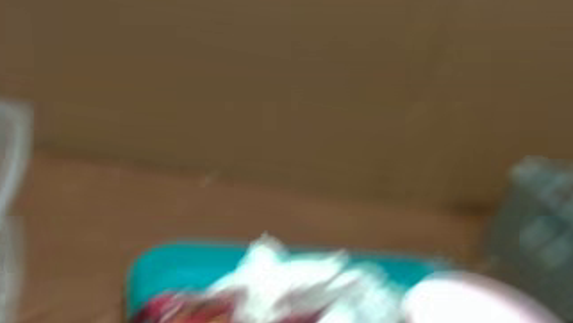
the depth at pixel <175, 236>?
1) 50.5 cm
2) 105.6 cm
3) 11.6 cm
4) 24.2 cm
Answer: 1
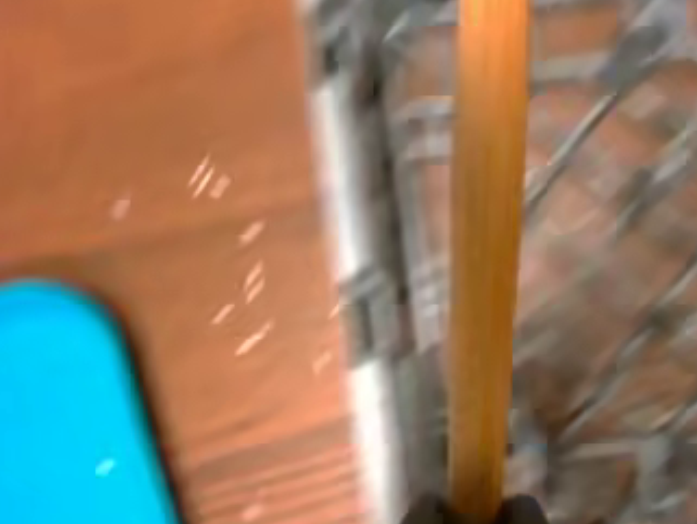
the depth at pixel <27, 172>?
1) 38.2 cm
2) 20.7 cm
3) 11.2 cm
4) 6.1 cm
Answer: 1
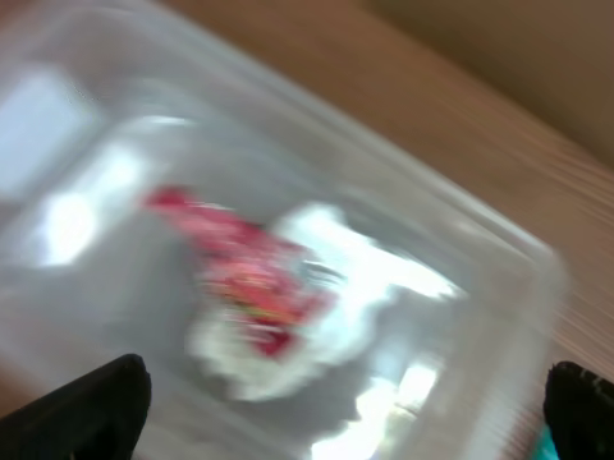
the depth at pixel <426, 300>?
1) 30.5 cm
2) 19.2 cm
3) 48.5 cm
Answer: 1
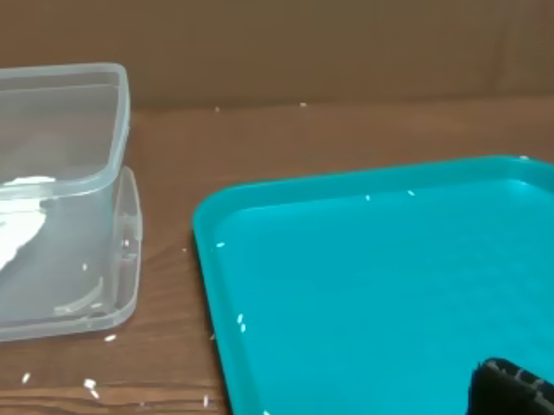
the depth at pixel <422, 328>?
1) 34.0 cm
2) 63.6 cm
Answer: 1
